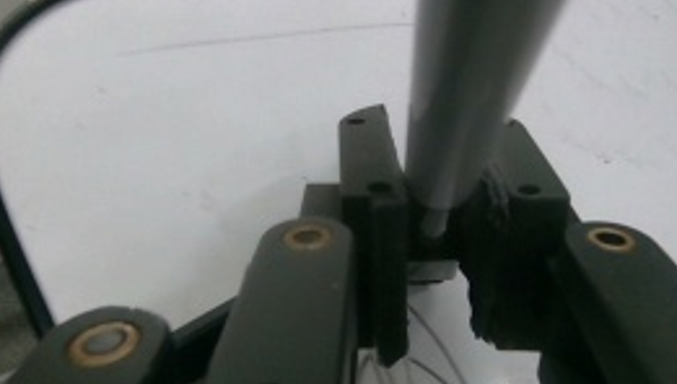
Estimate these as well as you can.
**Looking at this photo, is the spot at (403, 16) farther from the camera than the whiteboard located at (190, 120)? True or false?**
True.

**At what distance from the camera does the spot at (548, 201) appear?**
That's 8.1 cm.

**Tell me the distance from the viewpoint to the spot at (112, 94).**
Roughly 11.2 cm.

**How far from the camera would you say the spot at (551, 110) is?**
I'd estimate 14.1 cm.

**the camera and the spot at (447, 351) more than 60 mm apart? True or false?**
True.

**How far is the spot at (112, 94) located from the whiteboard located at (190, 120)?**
They're about 1.5 cm apart.

